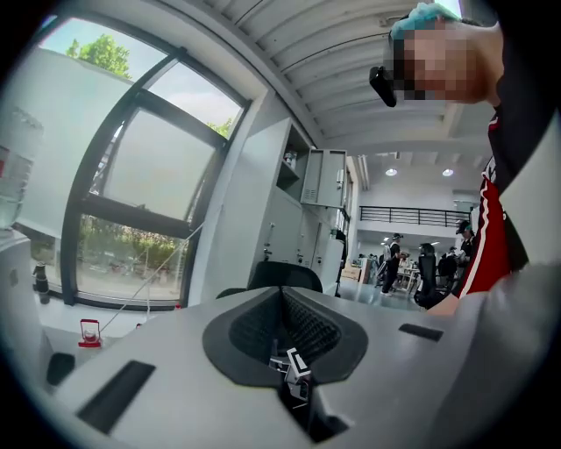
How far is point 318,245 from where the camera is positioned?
1.085 metres

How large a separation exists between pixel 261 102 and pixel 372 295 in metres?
4.262

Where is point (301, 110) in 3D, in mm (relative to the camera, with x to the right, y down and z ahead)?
(259, -1445, 1424)

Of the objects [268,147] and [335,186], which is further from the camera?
[335,186]

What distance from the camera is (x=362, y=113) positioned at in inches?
52.62

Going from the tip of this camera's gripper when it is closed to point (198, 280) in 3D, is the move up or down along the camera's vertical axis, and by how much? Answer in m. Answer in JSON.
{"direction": "down", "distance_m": 0.373}

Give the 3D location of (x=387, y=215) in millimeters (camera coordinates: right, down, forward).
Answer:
(4804, -295, 5158)

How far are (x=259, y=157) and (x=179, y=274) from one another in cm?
117.5

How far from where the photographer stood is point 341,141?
6.041 ft

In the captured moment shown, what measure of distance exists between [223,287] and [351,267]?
5.070 m

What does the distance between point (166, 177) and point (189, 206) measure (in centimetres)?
31.7

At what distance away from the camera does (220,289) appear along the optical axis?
2.079 feet

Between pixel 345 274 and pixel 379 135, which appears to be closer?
pixel 379 135

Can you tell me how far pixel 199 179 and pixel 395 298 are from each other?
14.862 ft

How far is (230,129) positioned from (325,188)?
114.9 cm

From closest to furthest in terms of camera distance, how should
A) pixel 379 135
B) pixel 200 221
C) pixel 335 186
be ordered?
pixel 335 186 < pixel 200 221 < pixel 379 135

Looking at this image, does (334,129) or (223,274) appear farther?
(334,129)

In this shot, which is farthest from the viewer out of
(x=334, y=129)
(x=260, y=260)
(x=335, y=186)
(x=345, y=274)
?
(x=345, y=274)

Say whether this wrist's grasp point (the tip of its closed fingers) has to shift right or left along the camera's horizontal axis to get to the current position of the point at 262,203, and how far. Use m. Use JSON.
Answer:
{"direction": "left", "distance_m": 0.097}

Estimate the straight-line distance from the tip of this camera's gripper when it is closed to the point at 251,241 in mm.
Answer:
490

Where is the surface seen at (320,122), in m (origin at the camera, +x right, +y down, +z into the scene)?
(0.589, -1.530, 1.720)

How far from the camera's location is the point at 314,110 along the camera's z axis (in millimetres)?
1526

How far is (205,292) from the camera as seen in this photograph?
730 mm

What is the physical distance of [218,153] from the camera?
1067 millimetres

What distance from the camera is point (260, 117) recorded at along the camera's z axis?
1.044 meters

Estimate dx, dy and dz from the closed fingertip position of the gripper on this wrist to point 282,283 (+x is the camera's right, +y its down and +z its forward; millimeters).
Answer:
(-5, 214, 430)

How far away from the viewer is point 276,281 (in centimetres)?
52.5
